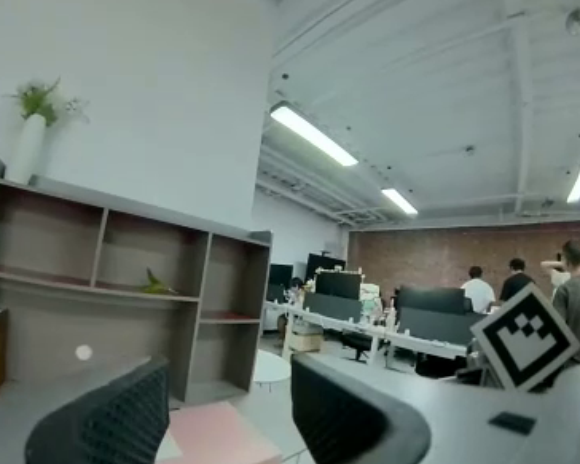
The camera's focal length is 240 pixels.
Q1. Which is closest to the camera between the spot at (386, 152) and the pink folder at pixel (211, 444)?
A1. the pink folder at pixel (211, 444)

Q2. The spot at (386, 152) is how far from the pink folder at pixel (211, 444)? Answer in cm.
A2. 332.6 cm

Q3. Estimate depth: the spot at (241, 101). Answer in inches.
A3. 37.4 in

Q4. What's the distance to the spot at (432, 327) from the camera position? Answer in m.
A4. 1.967 m

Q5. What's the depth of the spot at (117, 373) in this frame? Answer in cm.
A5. 6.8 cm

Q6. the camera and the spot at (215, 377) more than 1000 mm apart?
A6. no

